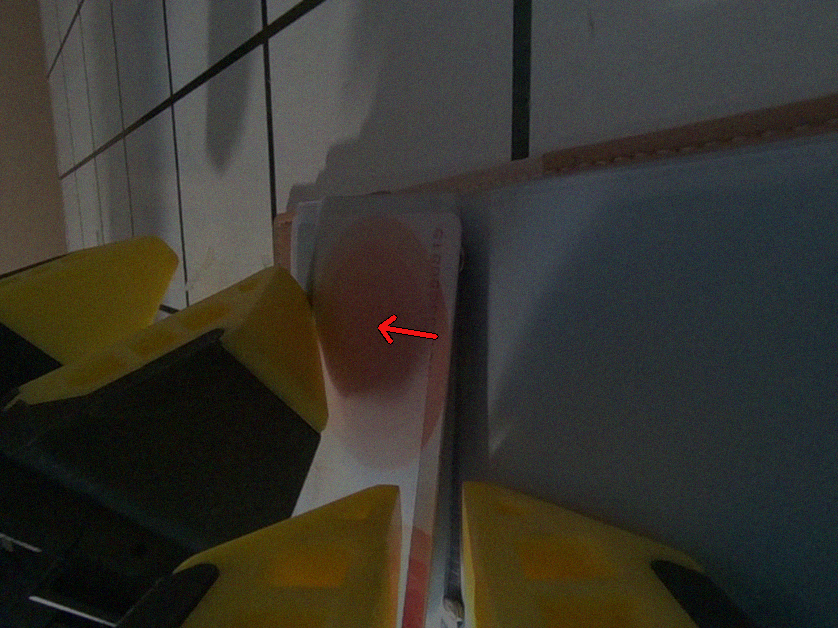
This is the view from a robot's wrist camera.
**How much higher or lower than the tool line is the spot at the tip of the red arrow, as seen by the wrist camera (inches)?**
Up by 0.9 inches.

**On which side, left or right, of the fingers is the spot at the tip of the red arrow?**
Left.

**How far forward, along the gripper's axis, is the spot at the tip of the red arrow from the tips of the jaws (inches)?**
1.1 inches.

